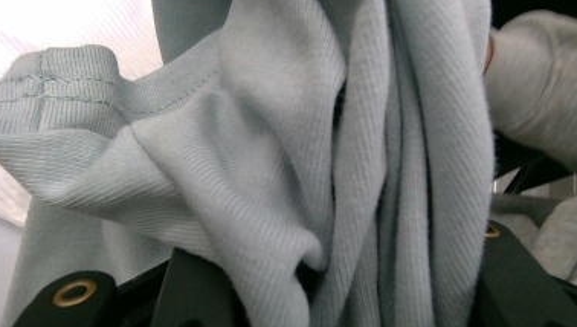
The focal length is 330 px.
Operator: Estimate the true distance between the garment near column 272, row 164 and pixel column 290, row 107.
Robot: 1.2 cm
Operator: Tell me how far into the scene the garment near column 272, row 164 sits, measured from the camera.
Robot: 6.8 cm
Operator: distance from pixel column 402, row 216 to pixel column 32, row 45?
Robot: 35.2 cm
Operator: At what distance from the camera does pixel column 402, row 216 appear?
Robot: 6.5 cm
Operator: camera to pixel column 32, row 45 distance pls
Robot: 29.0 cm
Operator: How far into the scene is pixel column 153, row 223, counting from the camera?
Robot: 7.5 cm
